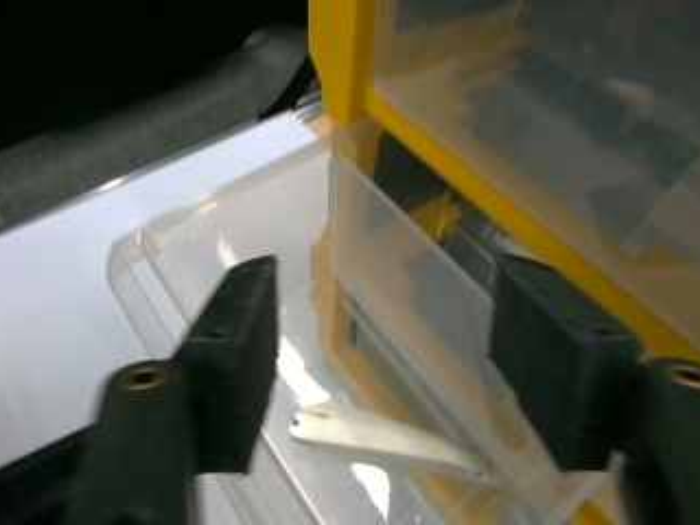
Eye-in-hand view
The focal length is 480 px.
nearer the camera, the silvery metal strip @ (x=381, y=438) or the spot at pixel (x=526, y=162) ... spot at pixel (x=526, y=162)
